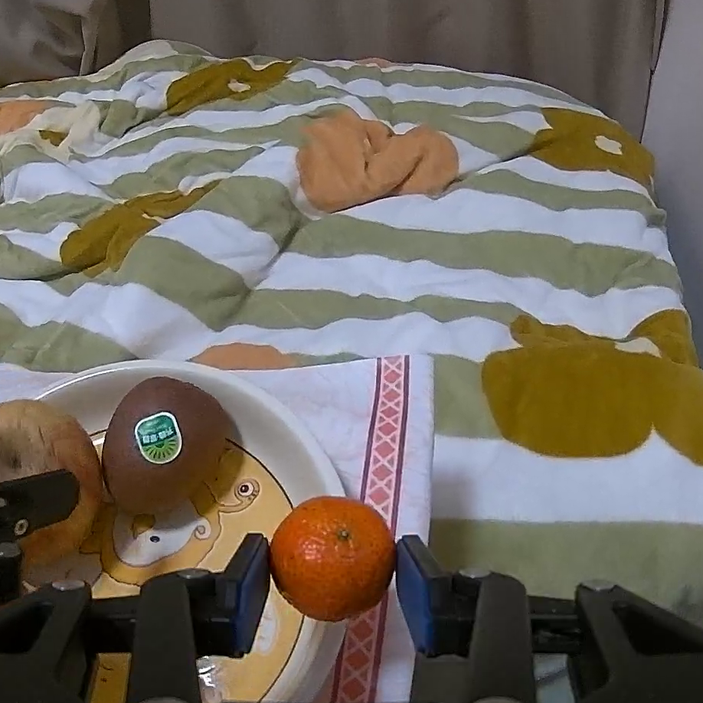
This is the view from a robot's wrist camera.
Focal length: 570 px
> Dragging both straight at the camera, does the kiwi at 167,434 reach it after the tangerine at 332,548?
Yes.
> After a left-right flip of the picture, where would the kiwi sit relative to the tangerine at 332,548: right or left?
Right.
> Does the kiwi fail to be farther from the camera than the tangerine at 332,548?
No.
> If I tell a helper to swap the kiwi with the tangerine at 332,548, in which direction would they carry the tangerine at 332,548 across the image, left or right?
Left.
> Turn the image a quarter turn anticlockwise: which of the kiwi or the tangerine at 332,548 is then nearer the left-hand edge?
The kiwi.
